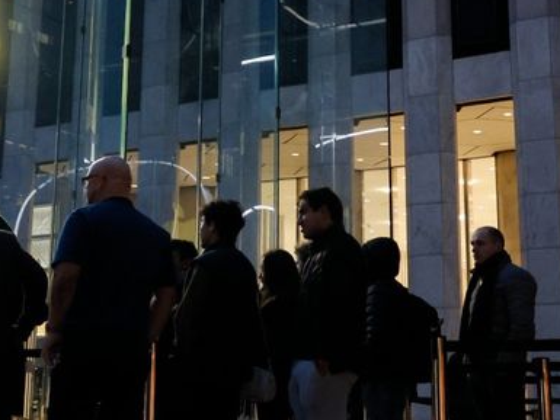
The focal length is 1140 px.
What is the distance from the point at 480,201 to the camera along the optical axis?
23436 mm

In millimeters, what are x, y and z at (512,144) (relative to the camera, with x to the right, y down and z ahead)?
(4430, -1314, 22936)

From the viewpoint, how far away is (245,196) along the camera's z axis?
13126 millimetres

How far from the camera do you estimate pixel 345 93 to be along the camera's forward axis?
14830mm

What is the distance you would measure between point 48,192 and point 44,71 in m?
1.19

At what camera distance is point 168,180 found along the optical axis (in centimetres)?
1285

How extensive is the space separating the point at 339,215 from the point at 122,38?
4.73 metres

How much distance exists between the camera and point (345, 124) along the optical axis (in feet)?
48.5

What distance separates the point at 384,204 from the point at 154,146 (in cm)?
1098

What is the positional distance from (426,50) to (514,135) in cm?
220

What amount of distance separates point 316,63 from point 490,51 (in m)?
7.63

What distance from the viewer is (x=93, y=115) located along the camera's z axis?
10.4 meters

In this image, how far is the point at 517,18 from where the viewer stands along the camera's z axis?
20964 mm

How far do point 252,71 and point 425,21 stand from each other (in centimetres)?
875

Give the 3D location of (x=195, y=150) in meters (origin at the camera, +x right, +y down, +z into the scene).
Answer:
(-0.97, -0.68, 13.06)

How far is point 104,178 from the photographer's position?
528 cm

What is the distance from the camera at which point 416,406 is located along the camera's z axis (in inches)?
771

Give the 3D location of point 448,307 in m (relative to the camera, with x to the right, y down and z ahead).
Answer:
(2.90, 1.67, 21.07)
